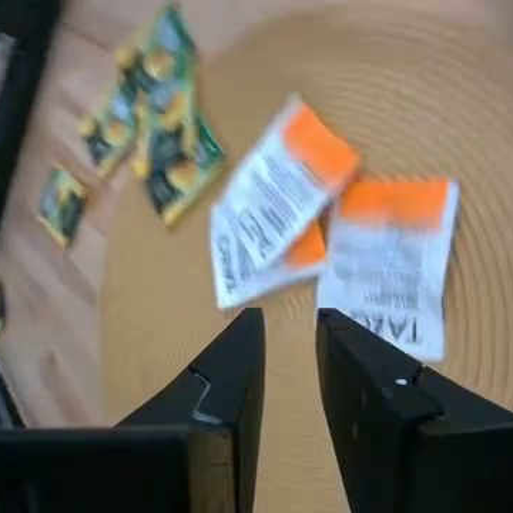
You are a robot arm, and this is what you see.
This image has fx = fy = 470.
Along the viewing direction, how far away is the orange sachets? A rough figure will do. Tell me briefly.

26 centimetres.

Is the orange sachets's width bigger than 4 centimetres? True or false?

true

